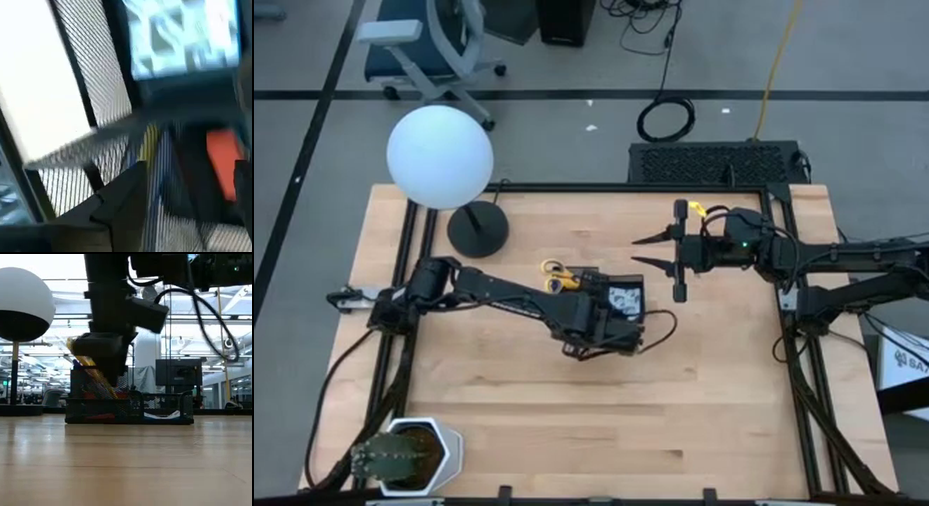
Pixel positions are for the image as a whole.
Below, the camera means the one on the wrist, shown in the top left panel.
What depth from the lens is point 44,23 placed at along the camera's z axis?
9.95 inches

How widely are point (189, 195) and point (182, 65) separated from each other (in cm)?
8.3

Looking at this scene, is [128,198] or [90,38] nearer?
[128,198]

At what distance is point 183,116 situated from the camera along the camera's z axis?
0.135m

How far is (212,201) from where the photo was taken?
0.170 m

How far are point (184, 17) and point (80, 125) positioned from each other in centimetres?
16.1

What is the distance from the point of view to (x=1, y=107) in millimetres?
379

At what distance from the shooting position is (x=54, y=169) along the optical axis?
4.72 inches

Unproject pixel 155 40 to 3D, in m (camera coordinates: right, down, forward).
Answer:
(0.020, -0.056, 0.163)

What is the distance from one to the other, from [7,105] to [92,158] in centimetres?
29.2

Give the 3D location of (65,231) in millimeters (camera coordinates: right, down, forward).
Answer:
(-9, 17, 41)

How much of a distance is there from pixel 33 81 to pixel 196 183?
22.3 centimetres

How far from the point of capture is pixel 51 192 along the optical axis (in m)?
0.137

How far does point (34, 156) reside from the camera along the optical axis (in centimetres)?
36.5

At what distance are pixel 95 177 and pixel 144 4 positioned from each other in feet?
0.385

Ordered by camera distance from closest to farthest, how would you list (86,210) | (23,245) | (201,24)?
(23,245), (86,210), (201,24)

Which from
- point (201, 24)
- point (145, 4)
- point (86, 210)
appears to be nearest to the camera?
point (86, 210)

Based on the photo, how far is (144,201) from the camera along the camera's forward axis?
95 millimetres

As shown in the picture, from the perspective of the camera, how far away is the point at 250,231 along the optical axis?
84mm

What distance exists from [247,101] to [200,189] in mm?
80

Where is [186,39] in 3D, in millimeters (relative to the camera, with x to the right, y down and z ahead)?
(37, -53, 148)

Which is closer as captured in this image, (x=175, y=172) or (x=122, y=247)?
(x=122, y=247)

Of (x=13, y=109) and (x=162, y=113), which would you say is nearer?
(x=162, y=113)
